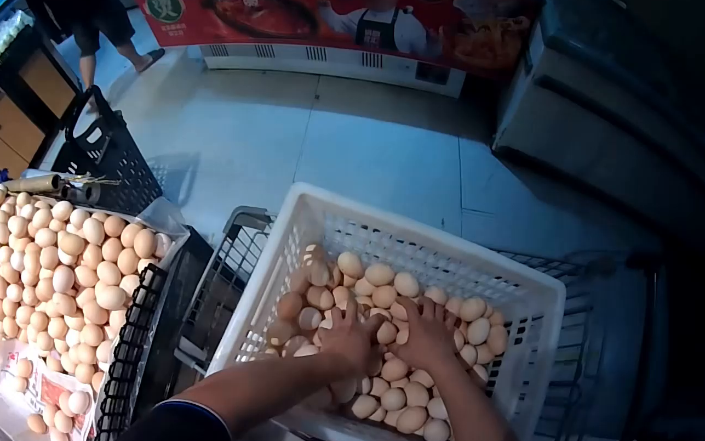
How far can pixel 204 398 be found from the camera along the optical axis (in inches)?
9.13

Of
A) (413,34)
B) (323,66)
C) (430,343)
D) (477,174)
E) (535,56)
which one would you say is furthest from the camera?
(323,66)

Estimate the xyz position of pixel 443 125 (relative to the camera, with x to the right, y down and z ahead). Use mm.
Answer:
(491, -491, 1677)

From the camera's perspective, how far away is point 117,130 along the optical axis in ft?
3.06

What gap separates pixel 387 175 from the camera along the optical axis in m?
1.49

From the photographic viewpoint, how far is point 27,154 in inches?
52.84

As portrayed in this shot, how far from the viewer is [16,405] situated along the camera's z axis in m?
0.38

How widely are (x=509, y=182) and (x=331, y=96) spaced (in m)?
1.01

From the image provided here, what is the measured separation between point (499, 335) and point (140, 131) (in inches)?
79.39

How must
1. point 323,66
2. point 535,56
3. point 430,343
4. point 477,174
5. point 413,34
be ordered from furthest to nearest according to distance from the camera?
point 323,66, point 477,174, point 413,34, point 535,56, point 430,343

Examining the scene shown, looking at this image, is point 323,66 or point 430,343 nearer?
point 430,343

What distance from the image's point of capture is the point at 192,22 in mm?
1337

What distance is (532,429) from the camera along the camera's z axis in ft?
1.24

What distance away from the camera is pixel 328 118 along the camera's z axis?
1.69 metres

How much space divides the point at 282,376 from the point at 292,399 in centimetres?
4.3

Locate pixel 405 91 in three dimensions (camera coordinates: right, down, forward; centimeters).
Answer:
(31.9, -71.8, 179.3)

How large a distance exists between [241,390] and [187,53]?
2.29m

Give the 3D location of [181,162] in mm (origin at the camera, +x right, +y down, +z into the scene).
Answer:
(-854, -305, 1534)

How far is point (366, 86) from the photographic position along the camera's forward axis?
179.8cm

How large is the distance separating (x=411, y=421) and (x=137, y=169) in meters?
1.30

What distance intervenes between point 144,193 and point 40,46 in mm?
1503

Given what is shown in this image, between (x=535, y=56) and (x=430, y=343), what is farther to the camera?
(x=535, y=56)

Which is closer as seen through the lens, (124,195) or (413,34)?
(124,195)
